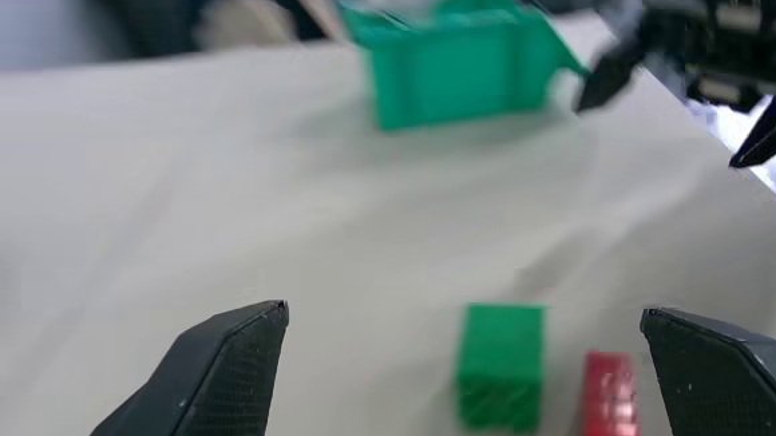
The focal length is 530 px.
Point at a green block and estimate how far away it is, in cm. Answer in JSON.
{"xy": [501, 371], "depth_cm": 19.8}
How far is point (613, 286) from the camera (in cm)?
26.9
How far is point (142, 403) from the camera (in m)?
0.063
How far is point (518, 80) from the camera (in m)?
0.421
